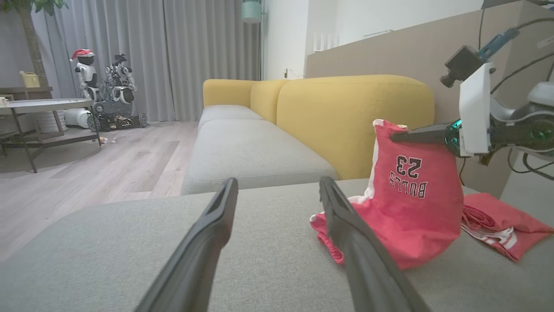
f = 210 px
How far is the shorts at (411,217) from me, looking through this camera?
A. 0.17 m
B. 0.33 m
B
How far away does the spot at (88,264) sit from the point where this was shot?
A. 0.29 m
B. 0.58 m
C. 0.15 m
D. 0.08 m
A
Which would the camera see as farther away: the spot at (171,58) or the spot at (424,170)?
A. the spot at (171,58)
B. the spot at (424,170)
A
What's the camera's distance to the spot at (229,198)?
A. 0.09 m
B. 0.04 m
A
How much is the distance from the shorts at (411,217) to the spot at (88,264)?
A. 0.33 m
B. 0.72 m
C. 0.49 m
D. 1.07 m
C
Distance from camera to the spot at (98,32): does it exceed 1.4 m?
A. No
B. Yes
B
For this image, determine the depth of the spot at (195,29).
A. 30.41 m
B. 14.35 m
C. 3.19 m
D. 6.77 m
C
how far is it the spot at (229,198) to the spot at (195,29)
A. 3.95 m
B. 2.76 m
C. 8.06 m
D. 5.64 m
A
